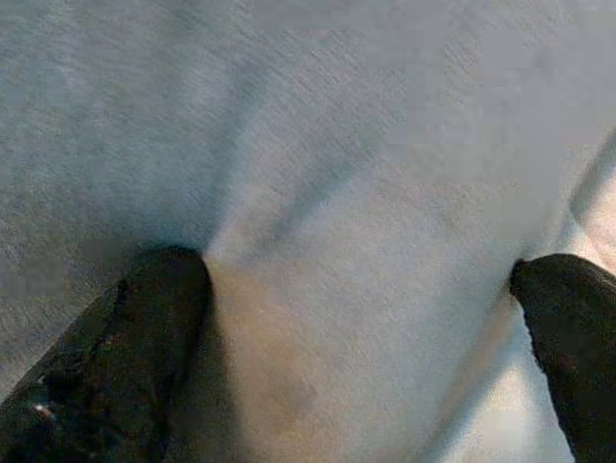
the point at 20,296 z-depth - 7.9 centimeters
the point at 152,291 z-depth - 7.7 centimeters
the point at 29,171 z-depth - 7.3 centimeters
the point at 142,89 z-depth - 7.4 centimeters
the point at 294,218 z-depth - 8.9 centimeters
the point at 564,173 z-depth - 10.7 centimeters
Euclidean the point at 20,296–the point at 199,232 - 3.0 centimeters
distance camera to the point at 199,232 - 8.8 centimeters
